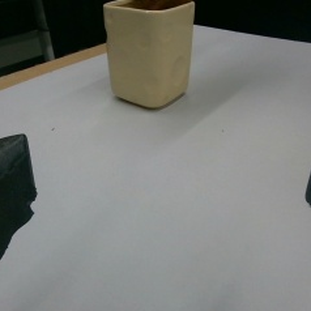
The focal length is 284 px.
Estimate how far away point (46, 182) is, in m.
0.240
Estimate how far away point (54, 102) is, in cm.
36.1
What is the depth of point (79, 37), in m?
1.726
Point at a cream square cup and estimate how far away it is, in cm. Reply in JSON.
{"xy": [150, 53], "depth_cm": 29.5}
